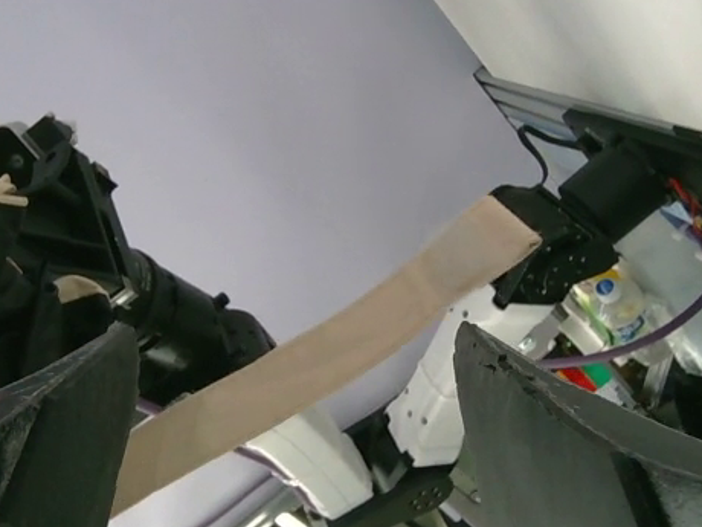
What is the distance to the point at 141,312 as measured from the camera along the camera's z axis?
1.048 ft

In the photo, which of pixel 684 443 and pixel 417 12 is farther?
pixel 417 12

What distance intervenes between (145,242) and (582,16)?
55.4 centimetres

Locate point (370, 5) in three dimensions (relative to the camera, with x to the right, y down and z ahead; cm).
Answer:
(2.1, -29.6, 68.1)

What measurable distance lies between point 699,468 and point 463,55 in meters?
0.718

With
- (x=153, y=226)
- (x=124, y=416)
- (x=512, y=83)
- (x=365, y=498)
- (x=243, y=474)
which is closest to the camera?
(x=124, y=416)

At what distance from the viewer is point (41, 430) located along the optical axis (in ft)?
0.283

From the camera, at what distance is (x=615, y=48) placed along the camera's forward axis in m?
0.390

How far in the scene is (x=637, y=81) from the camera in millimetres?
403

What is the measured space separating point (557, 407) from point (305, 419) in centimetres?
38.2

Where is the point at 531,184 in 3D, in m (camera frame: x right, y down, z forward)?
(0.240, -0.106, 0.811)

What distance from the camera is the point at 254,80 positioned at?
690 mm

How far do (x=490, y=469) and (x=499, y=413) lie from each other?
0.014m

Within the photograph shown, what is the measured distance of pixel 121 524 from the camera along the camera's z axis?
3.009 feet

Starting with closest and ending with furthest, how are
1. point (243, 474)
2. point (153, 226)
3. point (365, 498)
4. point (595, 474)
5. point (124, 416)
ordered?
point (595, 474) → point (124, 416) → point (365, 498) → point (153, 226) → point (243, 474)

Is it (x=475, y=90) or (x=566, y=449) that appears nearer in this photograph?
(x=566, y=449)

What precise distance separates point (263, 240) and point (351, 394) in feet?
0.838

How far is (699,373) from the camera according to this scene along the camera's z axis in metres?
0.919

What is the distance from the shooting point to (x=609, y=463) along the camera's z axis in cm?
7.5

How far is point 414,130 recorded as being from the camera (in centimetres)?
75.0

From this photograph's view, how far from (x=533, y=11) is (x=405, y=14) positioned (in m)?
0.273

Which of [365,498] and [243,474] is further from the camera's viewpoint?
[243,474]

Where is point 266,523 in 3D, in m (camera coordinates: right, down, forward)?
(-0.134, 0.408, 0.938)
